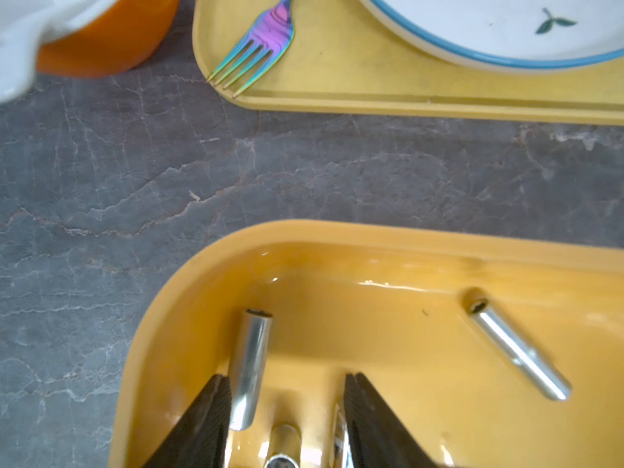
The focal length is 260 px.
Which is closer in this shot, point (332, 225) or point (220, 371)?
point (332, 225)

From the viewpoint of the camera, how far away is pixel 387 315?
0.432 ft

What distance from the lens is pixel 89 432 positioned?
0.412 ft

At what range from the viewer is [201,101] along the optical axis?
142mm

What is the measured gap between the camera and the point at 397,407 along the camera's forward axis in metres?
0.13

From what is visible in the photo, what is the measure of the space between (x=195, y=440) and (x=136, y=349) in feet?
0.09

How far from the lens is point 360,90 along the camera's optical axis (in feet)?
0.47

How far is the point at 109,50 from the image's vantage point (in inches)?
3.96

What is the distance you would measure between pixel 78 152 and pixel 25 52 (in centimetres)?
8.6

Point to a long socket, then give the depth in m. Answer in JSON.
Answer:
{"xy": [250, 373], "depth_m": 0.115}

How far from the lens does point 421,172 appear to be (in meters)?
0.14

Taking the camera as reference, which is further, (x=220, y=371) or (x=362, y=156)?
(x=362, y=156)

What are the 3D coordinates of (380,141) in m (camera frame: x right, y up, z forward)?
(0.036, 0.046, 0.144)

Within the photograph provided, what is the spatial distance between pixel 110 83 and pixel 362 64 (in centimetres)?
14.3

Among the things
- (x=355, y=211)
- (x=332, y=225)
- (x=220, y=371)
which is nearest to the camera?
(x=332, y=225)

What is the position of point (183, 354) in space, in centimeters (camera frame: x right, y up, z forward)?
(-4.5, -3.9, 8.7)

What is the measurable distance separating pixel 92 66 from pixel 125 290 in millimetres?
101

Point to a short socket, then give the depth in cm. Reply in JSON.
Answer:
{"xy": [284, 442], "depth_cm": 11.6}

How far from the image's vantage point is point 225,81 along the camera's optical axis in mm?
132
